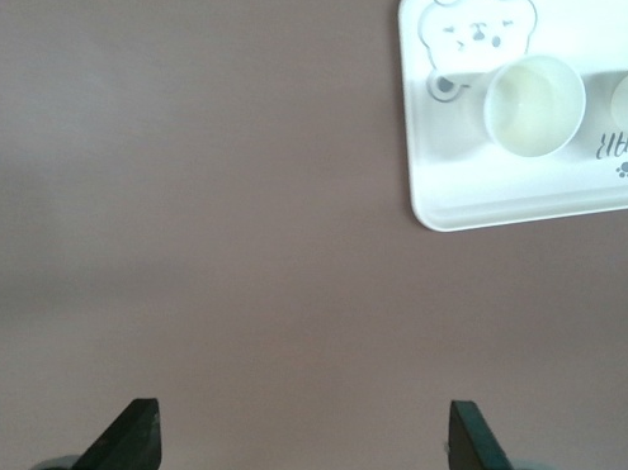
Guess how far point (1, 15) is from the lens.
~0.413 metres
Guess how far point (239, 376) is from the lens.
~0.506 metres
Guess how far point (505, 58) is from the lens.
~0.423 metres
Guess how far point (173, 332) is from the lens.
~0.491 metres
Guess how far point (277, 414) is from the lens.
~0.519 metres
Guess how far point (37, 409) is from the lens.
~0.512 metres
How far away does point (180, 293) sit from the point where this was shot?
~0.480 metres
